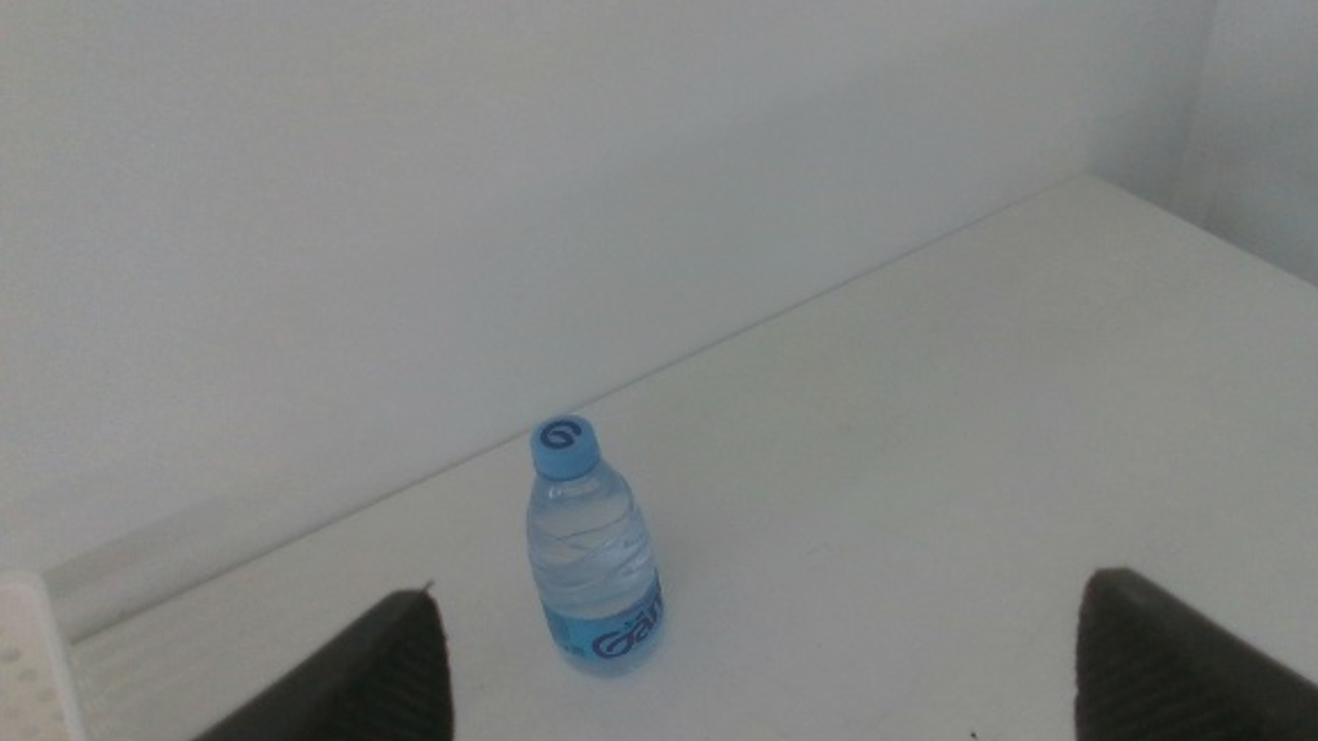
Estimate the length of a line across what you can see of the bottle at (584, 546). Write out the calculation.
True span ≈ 6.1 cm
Endpoints: (529, 560), (647, 531)
Span in pixels = √((647 - 529)² + (560 - 531)²) = 122 px
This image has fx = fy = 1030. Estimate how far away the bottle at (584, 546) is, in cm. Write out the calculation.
Distance = focal length · true span / span in pixels = 1030 · 6.1 / 122 = 51.5 cm
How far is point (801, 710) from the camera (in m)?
0.554
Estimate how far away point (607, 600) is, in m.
0.532
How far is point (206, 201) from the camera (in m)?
0.532
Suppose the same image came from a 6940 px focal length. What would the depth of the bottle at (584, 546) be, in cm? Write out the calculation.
Distance = focal length · true span / span in pixels = 6940 · 6.1 / 122 = 347.0 cm
